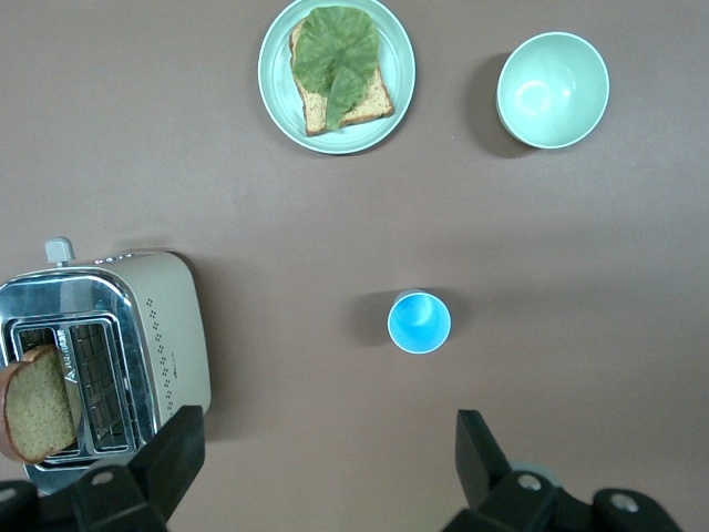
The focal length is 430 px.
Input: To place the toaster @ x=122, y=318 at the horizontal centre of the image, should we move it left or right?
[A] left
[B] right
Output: [B] right
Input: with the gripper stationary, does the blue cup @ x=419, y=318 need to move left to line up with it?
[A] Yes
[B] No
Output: [A] Yes
